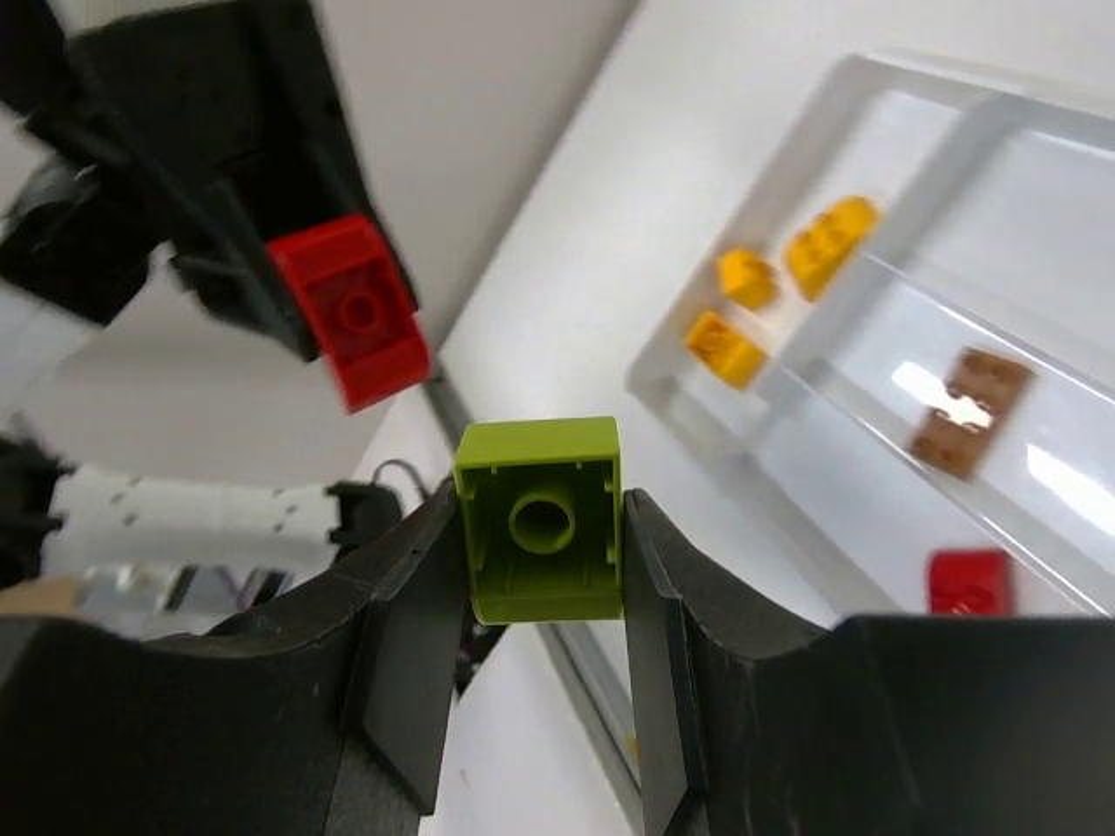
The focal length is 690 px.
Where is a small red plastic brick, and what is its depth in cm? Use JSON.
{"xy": [338, 269], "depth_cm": 22.0}
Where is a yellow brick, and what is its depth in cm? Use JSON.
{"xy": [744, 274], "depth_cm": 46.2}
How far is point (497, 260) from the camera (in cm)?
79.9
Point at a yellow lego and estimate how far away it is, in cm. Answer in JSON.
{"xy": [819, 248], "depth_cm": 41.2}
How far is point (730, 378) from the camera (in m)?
0.47
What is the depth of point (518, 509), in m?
0.13
